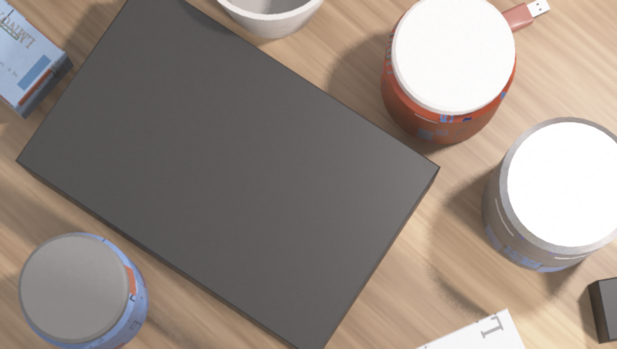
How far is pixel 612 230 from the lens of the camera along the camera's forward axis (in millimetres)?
894

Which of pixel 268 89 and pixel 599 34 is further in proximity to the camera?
pixel 599 34

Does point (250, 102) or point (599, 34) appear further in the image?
point (599, 34)

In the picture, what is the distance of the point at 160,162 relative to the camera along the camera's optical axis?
94.6 cm

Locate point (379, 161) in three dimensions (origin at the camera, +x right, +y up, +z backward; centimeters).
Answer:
(3.9, 0.7, -94.5)

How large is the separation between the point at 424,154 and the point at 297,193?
0.343 feet

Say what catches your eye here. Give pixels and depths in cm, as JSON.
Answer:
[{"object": "plug", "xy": [524, 14], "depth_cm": 101.4}]

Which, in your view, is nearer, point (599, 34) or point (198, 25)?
point (198, 25)

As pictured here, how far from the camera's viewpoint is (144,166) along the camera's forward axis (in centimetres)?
94.5

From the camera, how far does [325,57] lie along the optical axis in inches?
40.20

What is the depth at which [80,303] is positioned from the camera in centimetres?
90.1

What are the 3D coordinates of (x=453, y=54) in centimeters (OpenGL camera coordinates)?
(7.9, 6.5, -92.2)

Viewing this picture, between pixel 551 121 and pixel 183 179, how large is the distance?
0.20m

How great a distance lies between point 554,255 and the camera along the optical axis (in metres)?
0.91

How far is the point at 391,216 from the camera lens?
941mm

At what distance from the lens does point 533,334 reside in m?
1.00

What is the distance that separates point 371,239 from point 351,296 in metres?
0.03

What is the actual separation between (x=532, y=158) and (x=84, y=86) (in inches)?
9.96
